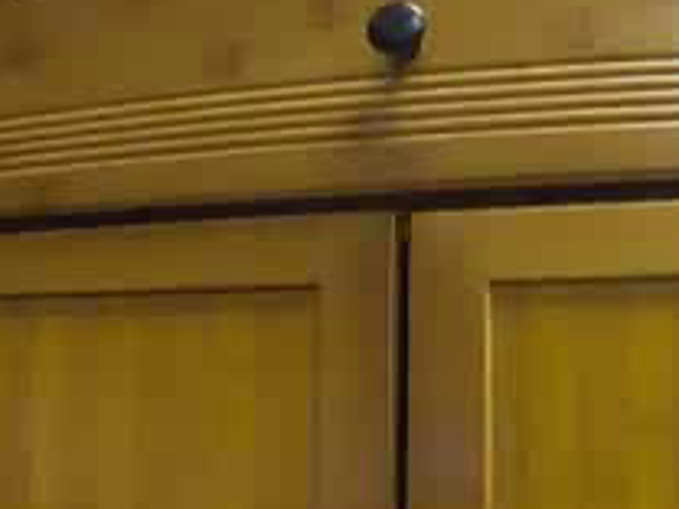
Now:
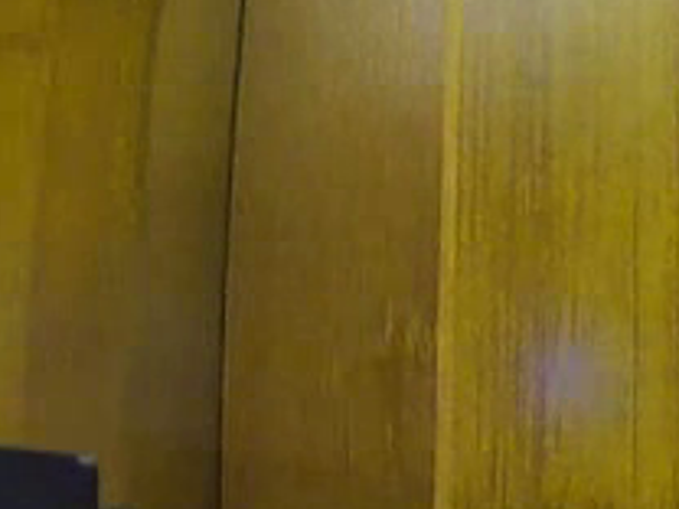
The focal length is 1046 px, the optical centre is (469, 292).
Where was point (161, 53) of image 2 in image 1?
[324, 390]
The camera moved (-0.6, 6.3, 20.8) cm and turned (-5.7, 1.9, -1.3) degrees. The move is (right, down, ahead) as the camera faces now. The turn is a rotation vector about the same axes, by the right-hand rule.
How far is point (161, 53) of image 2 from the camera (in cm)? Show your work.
Same point in image 1: (324, 390)
Lens distortion: too large to triangulate
Estimated depth ≈ 22.3 cm
